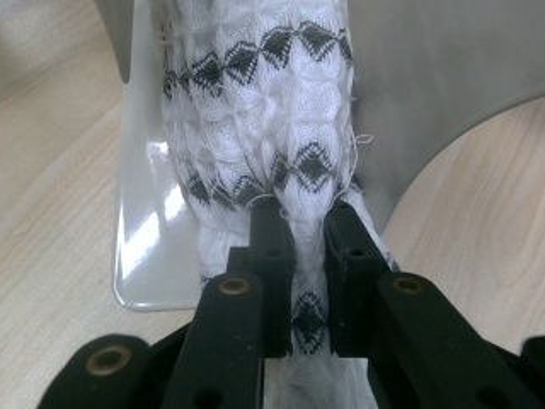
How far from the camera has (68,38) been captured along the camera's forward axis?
0.145 m

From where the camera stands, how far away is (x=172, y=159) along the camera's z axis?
0.132m

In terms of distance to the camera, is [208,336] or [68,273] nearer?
[208,336]

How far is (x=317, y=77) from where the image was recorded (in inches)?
3.65

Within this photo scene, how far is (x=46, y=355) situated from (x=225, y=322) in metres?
0.081

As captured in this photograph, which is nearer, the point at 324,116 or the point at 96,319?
the point at 324,116

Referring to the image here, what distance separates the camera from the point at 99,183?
0.129m

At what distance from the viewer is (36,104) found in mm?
134

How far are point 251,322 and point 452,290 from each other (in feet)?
0.350

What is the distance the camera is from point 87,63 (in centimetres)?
14.3

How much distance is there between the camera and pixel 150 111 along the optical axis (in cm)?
14.2

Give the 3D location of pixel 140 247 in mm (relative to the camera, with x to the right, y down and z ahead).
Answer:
(-45, 15, 124)

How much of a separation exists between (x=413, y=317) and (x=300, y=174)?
0.141 feet

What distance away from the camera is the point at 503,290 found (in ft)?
0.470

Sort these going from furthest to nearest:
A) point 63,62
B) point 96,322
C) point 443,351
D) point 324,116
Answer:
point 63,62 → point 96,322 → point 324,116 → point 443,351

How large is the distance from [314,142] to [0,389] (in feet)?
0.371

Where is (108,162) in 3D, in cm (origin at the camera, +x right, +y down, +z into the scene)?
(-5.9, -1.5, 13.2)

